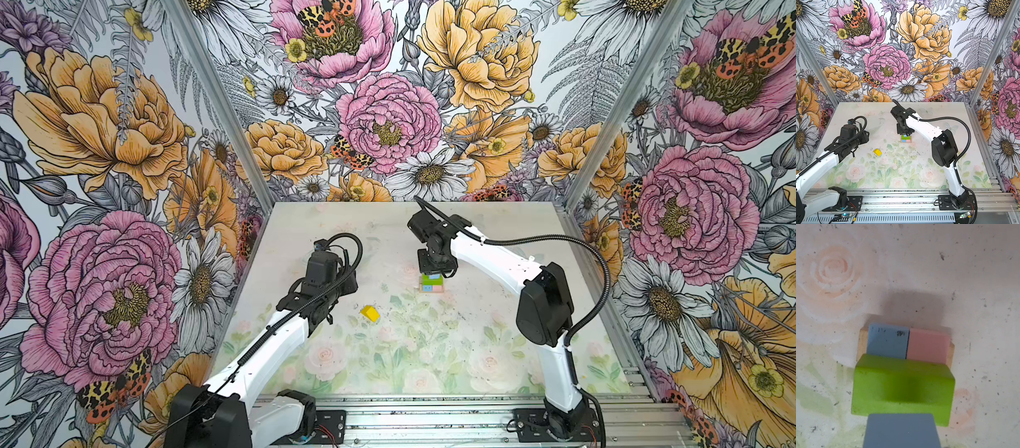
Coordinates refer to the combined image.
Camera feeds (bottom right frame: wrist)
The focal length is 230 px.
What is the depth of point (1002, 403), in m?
0.201
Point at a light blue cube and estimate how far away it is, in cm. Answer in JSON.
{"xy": [900, 434], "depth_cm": 9.6}
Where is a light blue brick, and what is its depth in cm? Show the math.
Pixel: (886, 341)
Endpoints: (867, 338), (908, 343)
Apparent size = √((908 − 867)² + (343 − 338)²) = 41 px
Physical size ≈ 2.9 cm
Distance = focal length × physical size ÷ apparent size = 230 × 2.9 ÷ 41 = 16.3 cm
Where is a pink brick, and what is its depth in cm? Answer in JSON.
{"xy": [928, 345], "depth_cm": 16.3}
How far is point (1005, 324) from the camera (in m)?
0.191
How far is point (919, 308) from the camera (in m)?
0.189
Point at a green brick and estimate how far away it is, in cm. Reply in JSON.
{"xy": [904, 391], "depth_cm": 13.6}
